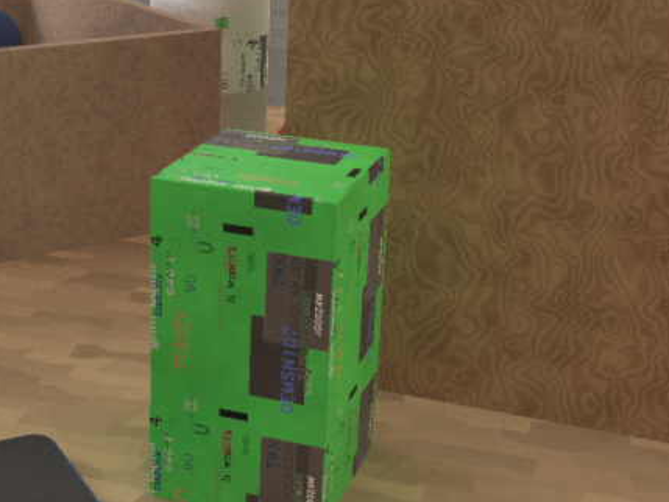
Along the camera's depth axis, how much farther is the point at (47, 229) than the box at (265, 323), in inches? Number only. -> 10.9
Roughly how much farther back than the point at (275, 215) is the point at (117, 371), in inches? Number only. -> 6.2
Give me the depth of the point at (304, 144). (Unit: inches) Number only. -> 20.9
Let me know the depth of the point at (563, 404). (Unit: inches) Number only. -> 23.7
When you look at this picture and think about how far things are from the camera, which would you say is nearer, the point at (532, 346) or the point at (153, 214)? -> point at (153, 214)
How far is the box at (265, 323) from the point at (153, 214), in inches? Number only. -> 2.2
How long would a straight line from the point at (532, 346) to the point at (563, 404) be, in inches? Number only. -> 1.2
